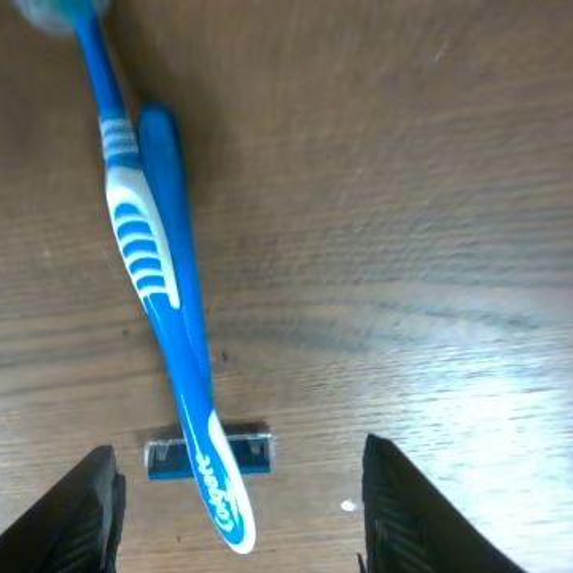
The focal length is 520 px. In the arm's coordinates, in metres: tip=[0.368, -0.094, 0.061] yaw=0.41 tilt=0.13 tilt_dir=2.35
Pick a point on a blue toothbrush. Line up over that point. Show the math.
Blue toothbrush: at (145, 185)
Spot straight below the gripper: (231, 329)
Offset right in the image ≈ -0.021 m
Offset up in the image ≈ 0.046 m
Image right, in the arm's axes = (cos(yaw), sin(yaw)) = (cos(0.41), sin(0.41)) = (0.917, 0.399)
Image up, in the arm's axes = (-sin(yaw), cos(yaw)) = (-0.399, 0.917)
Move = offset right * image right + offset up * image up = -0.021 * (0.917, 0.399) + 0.046 * (-0.399, 0.917) = (-0.038, 0.034) m
Goal = tip + move = (0.368, -0.094) + (-0.038, 0.034) = (0.330, -0.060) m
Length of the move = sqrt((-0.038)^2 + 0.034^2) = 0.051 m
Lined up to begin with (within 0.02 m)? 0.051 >= 0.02, so no
